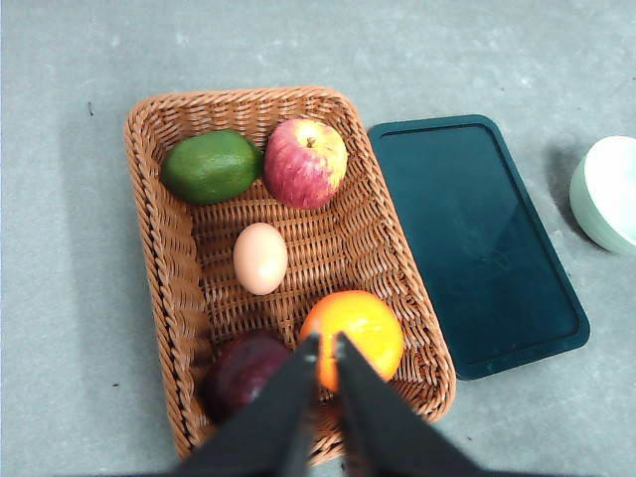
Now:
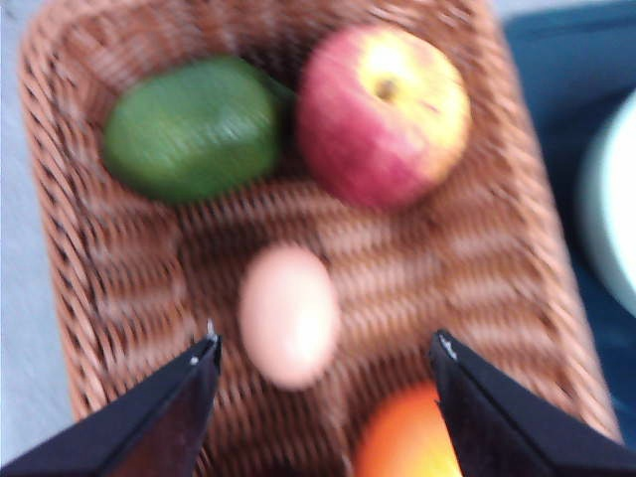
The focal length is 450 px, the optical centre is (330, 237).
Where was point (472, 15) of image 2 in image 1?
[349, 117]
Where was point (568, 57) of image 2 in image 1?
[405, 144]
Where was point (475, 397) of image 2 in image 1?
on the gripper
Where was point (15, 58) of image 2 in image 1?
[92, 136]
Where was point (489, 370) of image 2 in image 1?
on the gripper
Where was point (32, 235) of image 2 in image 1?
[100, 231]
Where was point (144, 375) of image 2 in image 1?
[183, 286]
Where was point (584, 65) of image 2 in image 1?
[414, 148]
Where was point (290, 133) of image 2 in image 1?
[260, 169]
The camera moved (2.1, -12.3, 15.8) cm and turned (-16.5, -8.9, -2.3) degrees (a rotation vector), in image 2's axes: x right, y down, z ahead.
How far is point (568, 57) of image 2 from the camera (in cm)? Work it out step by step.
Same point in image 1: (405, 144)
Lens distortion: small
Without the rotation = (405, 144) rotated by (16.5, 8.9, 2.3) degrees = (500, -7)
Shift in x = 500 - 568 = -68 px
Pixels from centre = 500 - 330 = 170 px
Depth = (focal length * move right - pixels from centre * move ahead) / shift = (450 * 2.1 - 170 * 15.8) / (-68) = (945 - 2686) / (-68) = -1741 / (-68) = 25.6 cm
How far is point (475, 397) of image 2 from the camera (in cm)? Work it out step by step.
Same point in image 1: it moves with the camera, so can't triangulate
Estimated depth ≈ 9.6 cm
